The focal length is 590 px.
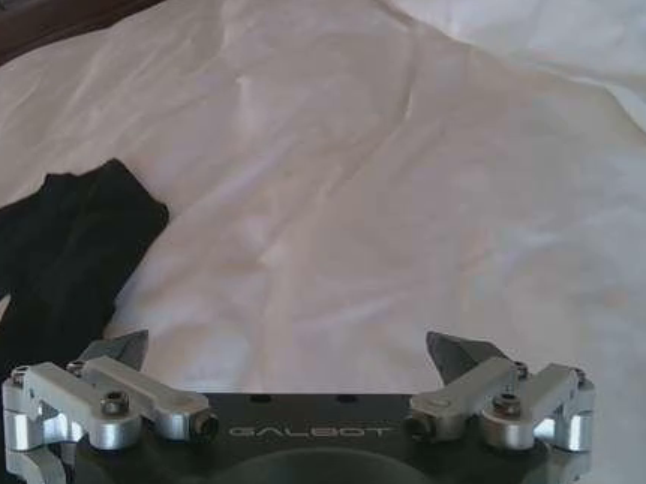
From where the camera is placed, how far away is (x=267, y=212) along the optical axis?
459mm

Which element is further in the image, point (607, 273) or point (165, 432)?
point (607, 273)

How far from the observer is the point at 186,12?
1.180m

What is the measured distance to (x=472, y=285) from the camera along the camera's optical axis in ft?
1.101

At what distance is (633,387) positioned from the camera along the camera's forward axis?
269mm

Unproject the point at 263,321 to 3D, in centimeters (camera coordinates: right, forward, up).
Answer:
(-3.7, 36.0, -4.8)

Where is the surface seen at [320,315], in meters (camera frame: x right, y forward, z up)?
(-0.002, 0.349, -0.043)

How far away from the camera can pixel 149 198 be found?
1.743ft

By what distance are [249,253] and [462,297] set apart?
0.159 m

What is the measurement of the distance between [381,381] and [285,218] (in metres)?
0.172

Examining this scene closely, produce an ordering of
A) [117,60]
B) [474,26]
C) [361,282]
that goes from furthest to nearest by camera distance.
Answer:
[117,60] → [474,26] → [361,282]

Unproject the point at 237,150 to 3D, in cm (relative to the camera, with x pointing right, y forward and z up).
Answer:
(-8.4, 56.6, 9.0)

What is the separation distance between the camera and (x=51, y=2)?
2.646m

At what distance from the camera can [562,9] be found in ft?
1.566

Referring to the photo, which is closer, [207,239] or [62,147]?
[207,239]

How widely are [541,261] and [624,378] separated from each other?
0.264 feet

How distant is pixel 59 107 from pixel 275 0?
1.298ft

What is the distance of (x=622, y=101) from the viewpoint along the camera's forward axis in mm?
403

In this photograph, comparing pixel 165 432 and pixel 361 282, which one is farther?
pixel 361 282

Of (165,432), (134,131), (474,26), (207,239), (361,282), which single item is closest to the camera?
(165,432)

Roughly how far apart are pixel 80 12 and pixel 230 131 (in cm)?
255.9

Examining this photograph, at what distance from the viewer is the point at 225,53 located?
2.628 ft

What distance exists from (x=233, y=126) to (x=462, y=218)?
0.317 metres
